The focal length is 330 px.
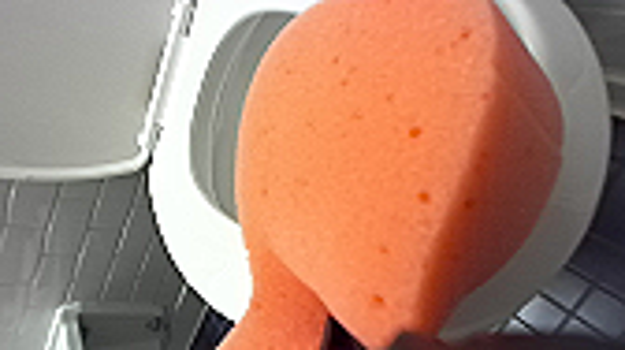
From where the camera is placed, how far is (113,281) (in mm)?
873

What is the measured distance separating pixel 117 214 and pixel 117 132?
421 millimetres

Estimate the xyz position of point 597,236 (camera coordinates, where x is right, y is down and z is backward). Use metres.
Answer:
(0.402, 0.080, -0.441)

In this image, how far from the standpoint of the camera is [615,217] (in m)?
0.431

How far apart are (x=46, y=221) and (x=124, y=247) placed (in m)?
0.189

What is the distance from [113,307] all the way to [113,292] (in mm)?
45

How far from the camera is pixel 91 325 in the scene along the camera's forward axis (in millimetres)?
854

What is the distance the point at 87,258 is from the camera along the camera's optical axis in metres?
0.804

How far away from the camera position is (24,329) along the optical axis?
791 mm

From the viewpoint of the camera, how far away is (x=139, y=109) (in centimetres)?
46.3

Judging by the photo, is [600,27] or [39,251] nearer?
[600,27]

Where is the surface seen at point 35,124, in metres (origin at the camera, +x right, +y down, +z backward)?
(-0.347, -0.069, -0.416)

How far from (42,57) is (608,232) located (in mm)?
775

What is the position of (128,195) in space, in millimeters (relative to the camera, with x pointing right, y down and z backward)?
(-429, 43, -792)

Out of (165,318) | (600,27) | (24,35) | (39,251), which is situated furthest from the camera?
(165,318)

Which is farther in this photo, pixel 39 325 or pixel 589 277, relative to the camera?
pixel 39 325

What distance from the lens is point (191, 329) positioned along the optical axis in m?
1.131

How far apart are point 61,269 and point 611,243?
41.91 inches

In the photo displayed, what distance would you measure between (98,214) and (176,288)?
0.367 meters

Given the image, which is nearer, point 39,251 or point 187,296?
point 39,251

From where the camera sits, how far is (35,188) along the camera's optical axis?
0.669m

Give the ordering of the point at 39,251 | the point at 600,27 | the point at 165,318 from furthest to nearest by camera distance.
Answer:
the point at 165,318 → the point at 39,251 → the point at 600,27

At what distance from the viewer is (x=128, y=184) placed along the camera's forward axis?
779mm
